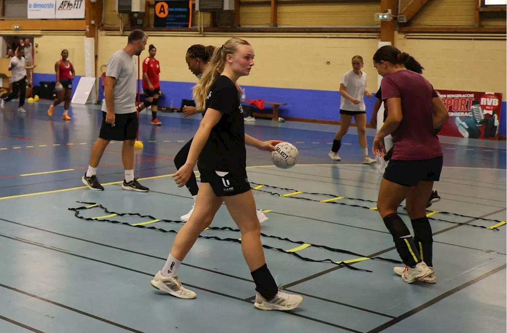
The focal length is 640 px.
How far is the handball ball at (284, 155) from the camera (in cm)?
531.6
